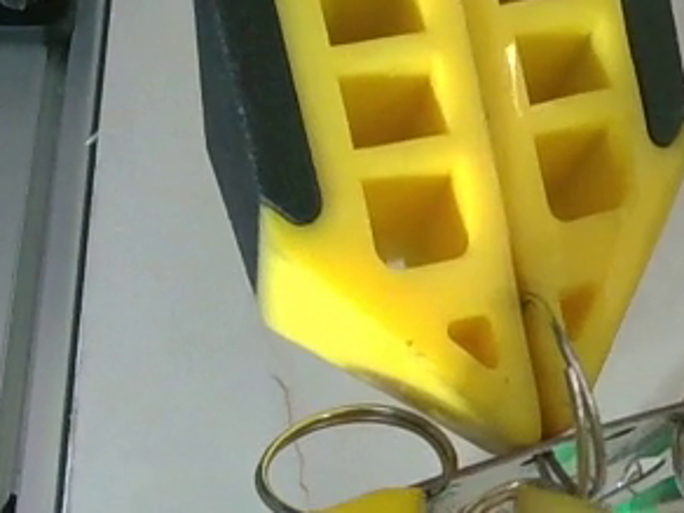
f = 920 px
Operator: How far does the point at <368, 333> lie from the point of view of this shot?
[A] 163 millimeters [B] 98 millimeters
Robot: B
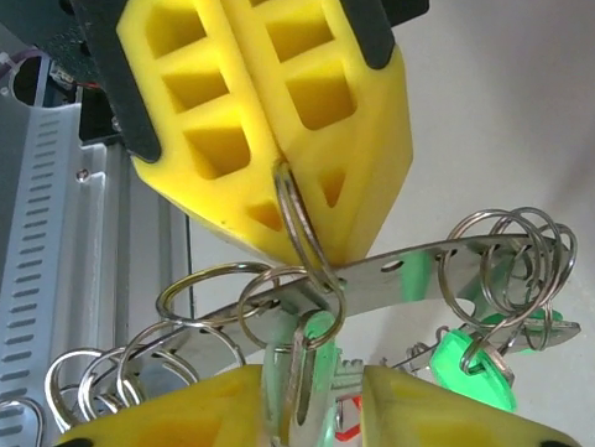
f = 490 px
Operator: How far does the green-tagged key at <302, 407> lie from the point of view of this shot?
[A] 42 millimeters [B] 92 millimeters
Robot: B
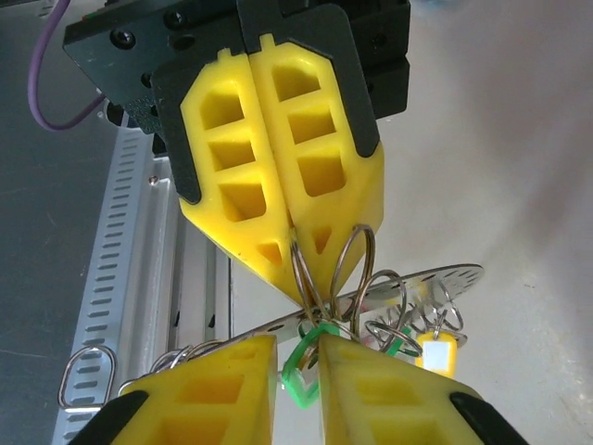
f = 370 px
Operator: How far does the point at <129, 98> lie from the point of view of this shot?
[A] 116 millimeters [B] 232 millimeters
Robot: A
